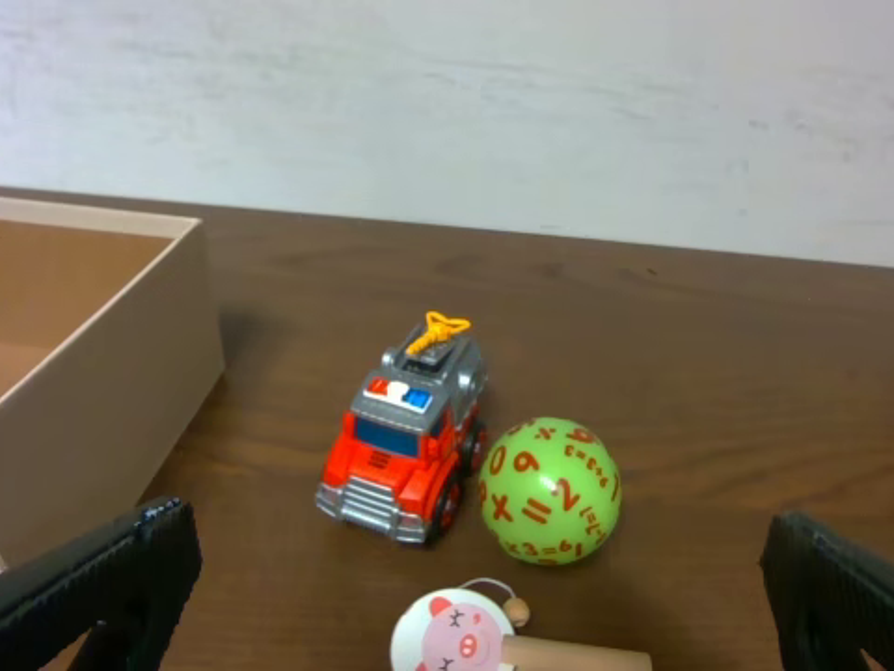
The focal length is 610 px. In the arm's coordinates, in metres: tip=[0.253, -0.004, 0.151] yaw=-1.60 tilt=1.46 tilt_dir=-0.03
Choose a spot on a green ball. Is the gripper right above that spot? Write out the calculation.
Green ball: pixel (548, 485)
Where the gripper would land: below the image
Offset right in the image ≈ 0.035 m
Offset up in the image ≈ 0.120 m
Image right, in the arm's axes = (cos(yaw), sin(yaw)) = (cos(-1.60), sin(-1.60)) = (-0.029, -1.000)
Image up, in the arm's axes = (-sin(yaw), cos(yaw)) = (1.000, -0.029)
Move = offset right · image right + offset up · image up = 0.035 · (-0.029, -1.000) + 0.120 · (1.000, -0.029) = (0.119, -0.038) m
Goal = tip + move = (0.253, -0.004) + (0.119, -0.038) = (0.372, -0.042) m
Distance to move = √(0.119² + (-0.038)²) = 0.125 m
Lined up (within 0.02 m)? 0.125 ≥ 0.02, so no
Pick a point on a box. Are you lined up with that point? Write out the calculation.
Box: pixel (56, 360)
Where the gripper would land: below the image
Offset right in the image ≈ -0.153 m
Offset up in the image ≈ 0.120 m
Image right, in the arm's axes = (cos(yaw), sin(yaw)) = (cos(-1.60), sin(-1.60)) = (-0.029, -1.000)
Image up, in the arm's axes = (-sin(yaw), cos(yaw)) = (1.000, -0.029)
Move = offset right · image right + offset up · image up = -0.153 · (-0.029, -1.000) + 0.120 · (1.000, -0.029) = (0.124, 0.150) m
Goal = tip + move = (0.253, -0.004) + (0.124, 0.150) = (0.377, 0.146) m
Distance to move = √(0.124² + 0.150²) = 0.195 m
Lined up (within 0.02 m)? 0.195 ≥ 0.02, so no
